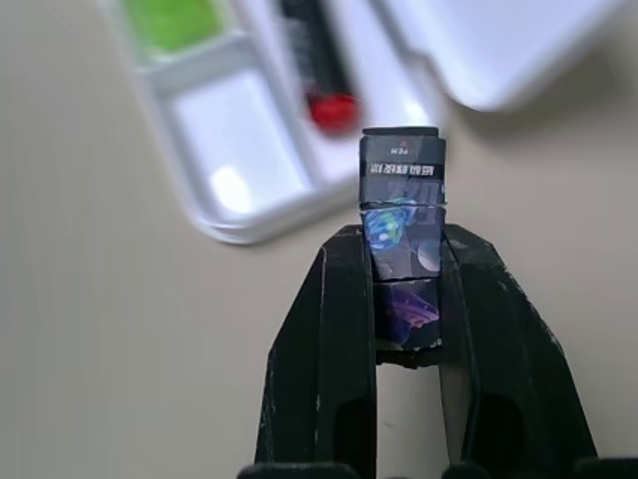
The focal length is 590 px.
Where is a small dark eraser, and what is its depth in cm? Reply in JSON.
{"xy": [409, 324], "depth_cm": 11.3}
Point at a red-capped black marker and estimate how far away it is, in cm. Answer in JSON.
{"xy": [331, 104], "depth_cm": 18.6}
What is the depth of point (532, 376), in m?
0.084
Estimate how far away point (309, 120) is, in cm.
19.2
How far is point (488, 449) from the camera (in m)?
0.083
